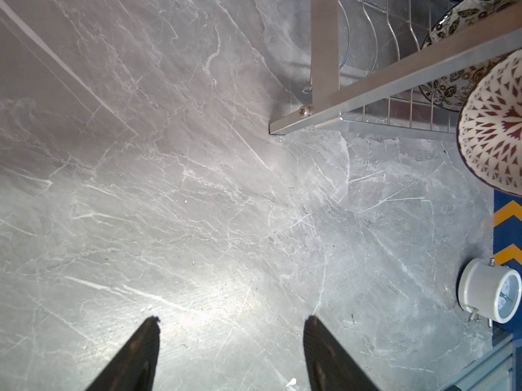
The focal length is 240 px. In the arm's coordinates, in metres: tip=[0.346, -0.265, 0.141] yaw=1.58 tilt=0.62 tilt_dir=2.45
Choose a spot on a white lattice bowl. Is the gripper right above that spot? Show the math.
White lattice bowl: pixel (504, 158)
Where the gripper would land: (175, 256)
Offset right in the picture: about 0.276 m
Offset up in the picture: about 0.082 m
Picture right, in the arm's axes = (cos(yaw), sin(yaw)) = (cos(1.58), sin(1.58)) = (-0.009, 1.000)
Picture up, in the arm's axes = (-sin(yaw), cos(yaw)) = (-1.000, -0.009)
Move = offset right * picture right + offset up * picture up = 0.276 * (-0.009, 1.000) + 0.082 * (-1.000, -0.009) = (-0.084, 0.275) m
Goal = tip + move = (0.346, -0.265) + (-0.084, 0.275) = (0.262, 0.010) m
Distance to move = sqrt((-0.084)^2 + 0.275^2) = 0.288 m
Lined up (within 0.02 m)? 0.288 >= 0.02, so no
